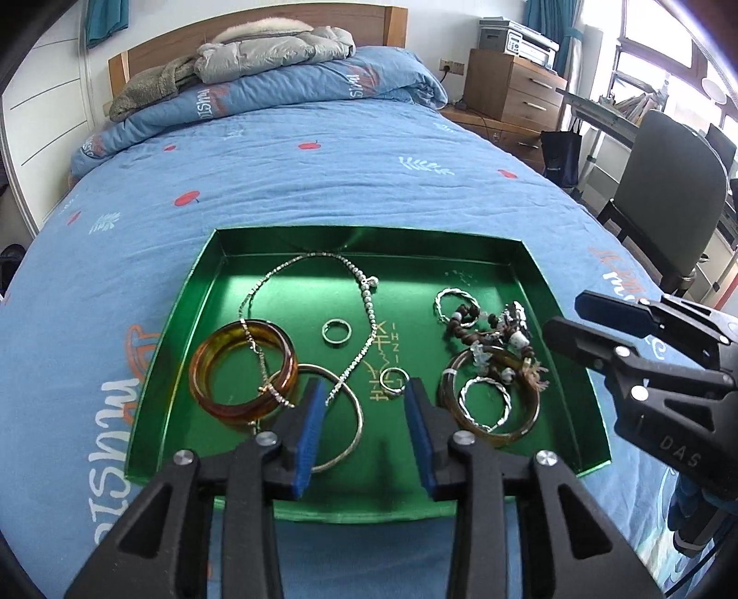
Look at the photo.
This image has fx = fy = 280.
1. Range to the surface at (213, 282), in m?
0.226
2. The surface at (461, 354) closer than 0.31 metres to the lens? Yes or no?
Yes.
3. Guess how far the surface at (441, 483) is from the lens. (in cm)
6.4
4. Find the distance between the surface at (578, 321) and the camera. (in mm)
226
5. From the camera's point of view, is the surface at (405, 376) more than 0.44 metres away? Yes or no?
No.
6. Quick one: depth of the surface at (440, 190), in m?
0.376
